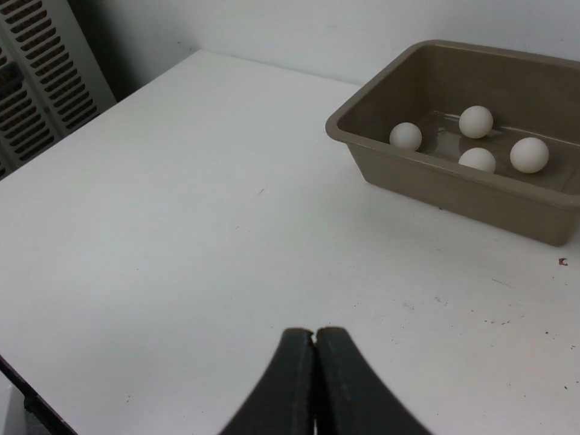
### I want to know how far the spot at (511, 194) is from the camera. A rough figure will do. Tell me briefly.
Measured from the camera, the spot at (511, 194) is 51 centimetres away.

### how far away is the spot at (438, 418) from the camera in this shot
A rough figure will do. Tell me briefly.
Seen from the camera, the spot at (438, 418) lies at a depth of 45 centimetres.

### Report the depth value at the spot at (80, 188). A rough figure will do. Tell me briefly.
The range from the camera to the spot at (80, 188) is 80 centimetres.

